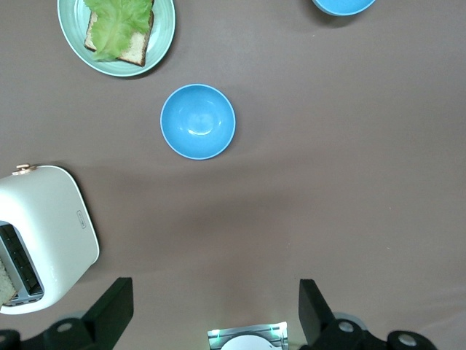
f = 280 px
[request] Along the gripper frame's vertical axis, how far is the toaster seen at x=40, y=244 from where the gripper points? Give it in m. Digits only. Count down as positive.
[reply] 0.070
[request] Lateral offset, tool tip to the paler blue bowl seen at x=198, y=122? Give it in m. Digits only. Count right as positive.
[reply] -0.062
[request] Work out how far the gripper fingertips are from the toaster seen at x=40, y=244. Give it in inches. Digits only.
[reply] 16.6
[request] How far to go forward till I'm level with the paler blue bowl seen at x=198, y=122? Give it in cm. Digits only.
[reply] 40.0
